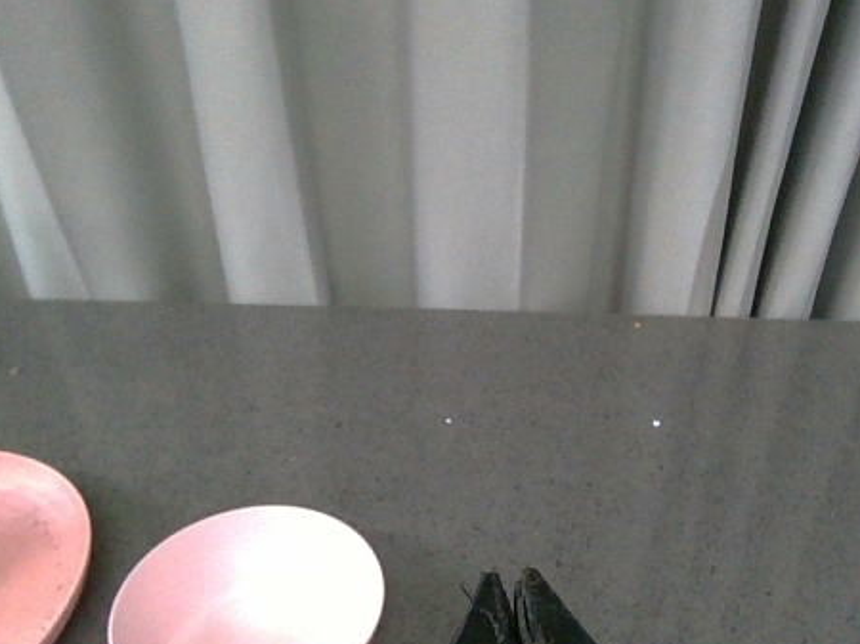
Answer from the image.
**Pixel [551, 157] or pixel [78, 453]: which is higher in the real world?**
pixel [551, 157]

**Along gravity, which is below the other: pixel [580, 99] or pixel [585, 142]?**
pixel [585, 142]

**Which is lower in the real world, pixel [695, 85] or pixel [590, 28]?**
pixel [695, 85]

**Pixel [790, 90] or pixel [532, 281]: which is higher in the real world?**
pixel [790, 90]

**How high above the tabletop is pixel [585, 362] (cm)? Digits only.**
0.0

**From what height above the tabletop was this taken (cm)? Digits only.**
30.1

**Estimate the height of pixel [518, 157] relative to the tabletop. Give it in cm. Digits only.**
14.2

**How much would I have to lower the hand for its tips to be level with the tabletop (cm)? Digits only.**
22.7

